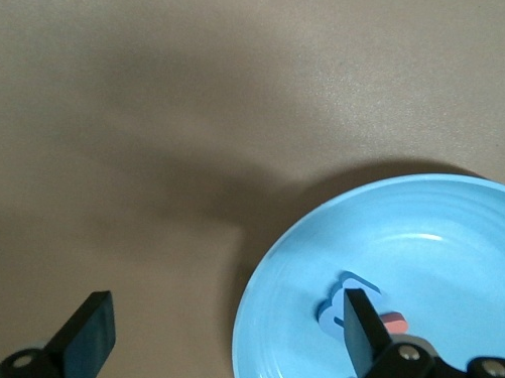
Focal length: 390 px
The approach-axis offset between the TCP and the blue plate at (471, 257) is 0.05 m.
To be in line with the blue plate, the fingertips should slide 0.13 m right.
